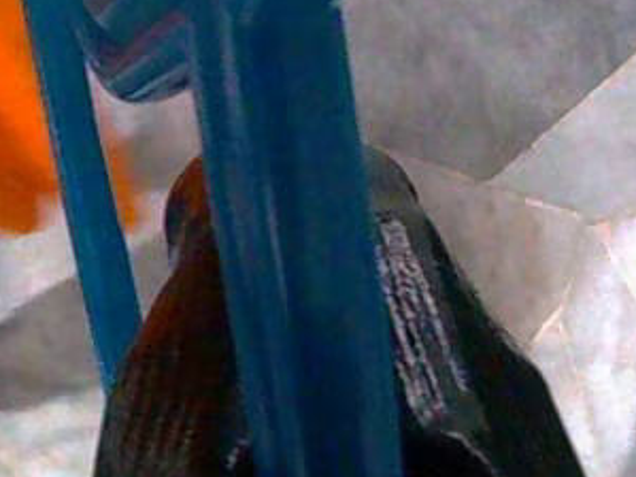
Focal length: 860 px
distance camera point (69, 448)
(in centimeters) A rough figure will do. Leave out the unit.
64
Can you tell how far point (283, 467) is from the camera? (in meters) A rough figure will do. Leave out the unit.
0.06
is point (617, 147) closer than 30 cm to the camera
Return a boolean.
False
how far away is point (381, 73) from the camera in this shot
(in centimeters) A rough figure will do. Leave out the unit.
72
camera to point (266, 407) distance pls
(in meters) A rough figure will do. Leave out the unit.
0.06
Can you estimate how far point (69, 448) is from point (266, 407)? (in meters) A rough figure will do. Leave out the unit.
0.62
